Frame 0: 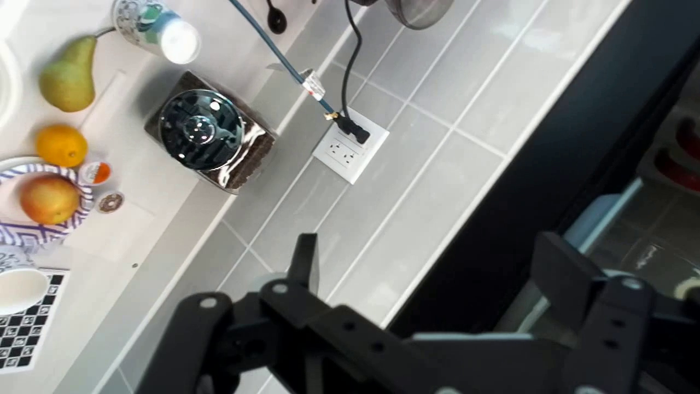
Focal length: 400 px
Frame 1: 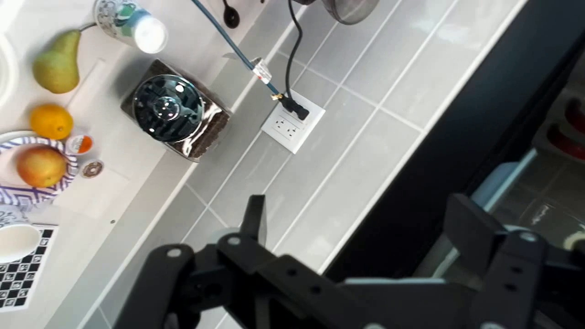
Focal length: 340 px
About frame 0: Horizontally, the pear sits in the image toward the left.
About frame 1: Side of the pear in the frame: left.
